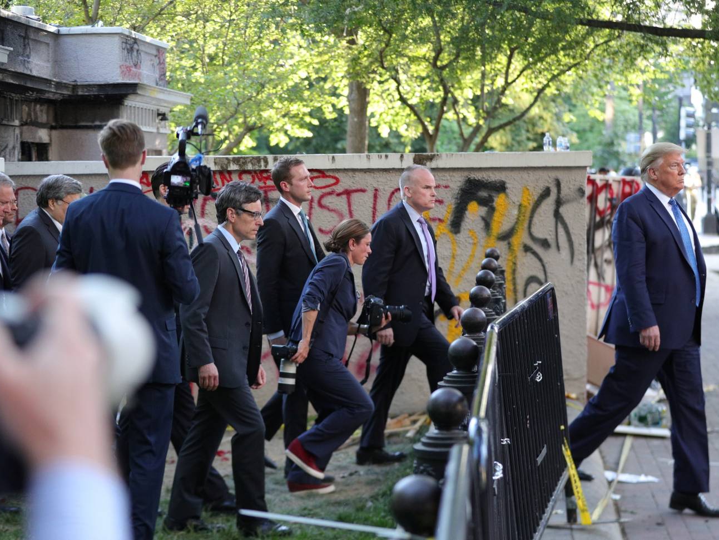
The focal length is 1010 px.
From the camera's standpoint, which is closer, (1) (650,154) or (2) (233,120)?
(1) (650,154)

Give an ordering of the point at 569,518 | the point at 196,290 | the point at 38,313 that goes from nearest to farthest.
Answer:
1. the point at 38,313
2. the point at 196,290
3. the point at 569,518

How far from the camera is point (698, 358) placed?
19.7ft

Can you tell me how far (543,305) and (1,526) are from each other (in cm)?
316

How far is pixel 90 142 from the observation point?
1710 cm

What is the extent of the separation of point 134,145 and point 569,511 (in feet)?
10.3

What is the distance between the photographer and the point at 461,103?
25795 mm

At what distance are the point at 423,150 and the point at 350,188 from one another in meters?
32.6

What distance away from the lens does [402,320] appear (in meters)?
6.73

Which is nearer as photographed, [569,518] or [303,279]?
[569,518]

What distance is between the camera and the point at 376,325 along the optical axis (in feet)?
21.4

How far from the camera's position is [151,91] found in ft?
57.9

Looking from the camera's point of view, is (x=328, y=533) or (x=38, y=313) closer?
(x=38, y=313)

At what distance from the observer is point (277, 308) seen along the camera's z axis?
676cm

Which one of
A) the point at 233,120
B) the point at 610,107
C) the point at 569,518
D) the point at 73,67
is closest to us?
the point at 569,518

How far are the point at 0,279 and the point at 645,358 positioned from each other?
385 cm

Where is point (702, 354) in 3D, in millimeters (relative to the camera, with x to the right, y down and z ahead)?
(3967, 974, 11692)

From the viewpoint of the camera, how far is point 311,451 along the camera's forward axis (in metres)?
6.34

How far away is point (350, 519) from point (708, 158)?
89.4 feet

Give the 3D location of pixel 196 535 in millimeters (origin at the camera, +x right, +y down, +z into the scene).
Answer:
(-907, 1474, 5614)

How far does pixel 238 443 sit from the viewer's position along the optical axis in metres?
5.56

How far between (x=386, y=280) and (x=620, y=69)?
591 inches

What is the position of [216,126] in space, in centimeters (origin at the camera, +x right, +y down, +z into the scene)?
(-333, -332, 2347)
